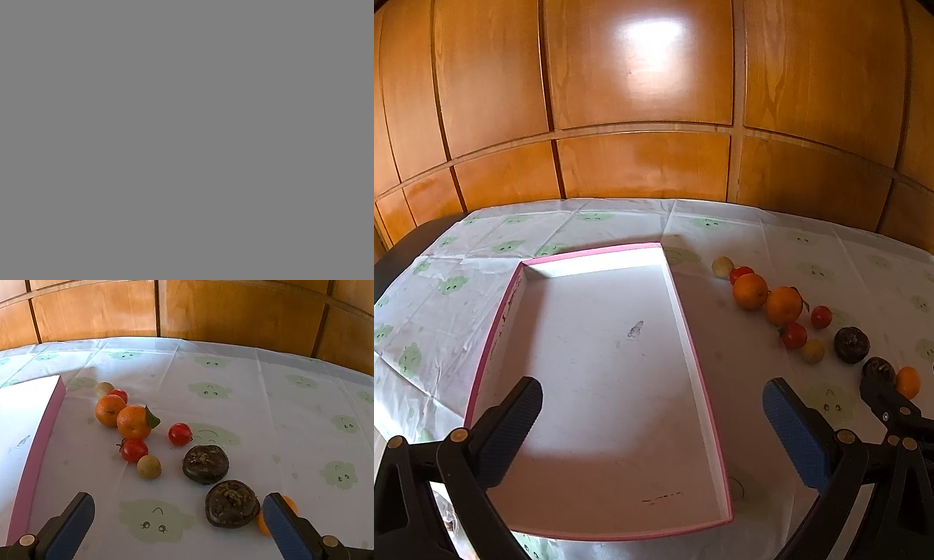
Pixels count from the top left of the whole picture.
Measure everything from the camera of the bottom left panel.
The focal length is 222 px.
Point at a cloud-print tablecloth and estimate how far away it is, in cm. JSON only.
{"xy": [308, 430], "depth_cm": 27.7}
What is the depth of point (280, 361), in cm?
41.7
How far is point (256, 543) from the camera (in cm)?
17.1
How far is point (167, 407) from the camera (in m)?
0.30
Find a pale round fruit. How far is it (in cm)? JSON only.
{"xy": [103, 388], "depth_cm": 29.9}
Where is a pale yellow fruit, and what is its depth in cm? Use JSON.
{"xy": [148, 465], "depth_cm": 21.0}
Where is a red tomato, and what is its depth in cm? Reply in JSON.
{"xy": [133, 449], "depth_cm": 22.2}
